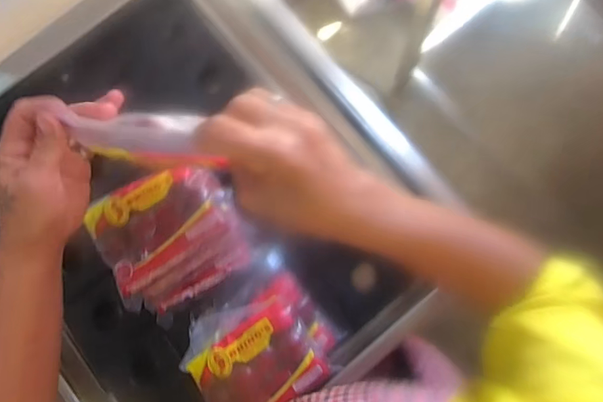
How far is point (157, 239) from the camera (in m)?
0.439
